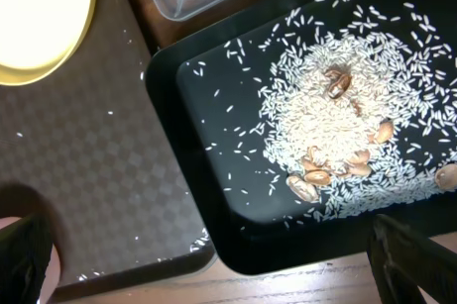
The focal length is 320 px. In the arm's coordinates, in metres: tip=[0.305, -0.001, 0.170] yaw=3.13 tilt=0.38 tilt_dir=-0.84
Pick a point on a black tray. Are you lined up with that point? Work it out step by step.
Black tray: at (262, 249)
Going straight down, the gripper lands at: (263, 135)
Offset right in the picture ~ 0.002 m
Offset up in the picture ~ -0.098 m
Picture right, in the arm's axes = (cos(yaw), sin(yaw)) = (cos(3.13), sin(3.13)) = (-1.000, 0.012)
Picture up, in the arm's axes = (-sin(yaw), cos(yaw)) = (-0.012, -1.000)
Move = offset right * picture right + offset up * picture up = 0.002 * (-1.000, 0.012) + (-0.098) * (-0.012, -1.000) = (-0.001, 0.098) m
New position = tip + move = (0.305, -0.001) + (-0.001, 0.098) = (0.304, 0.097) m
Distance to move = sqrt((-0.001)**2 + 0.098**2) = 0.098 m
Lined up (within 0.02 m)? 0.098 >= 0.02, so no
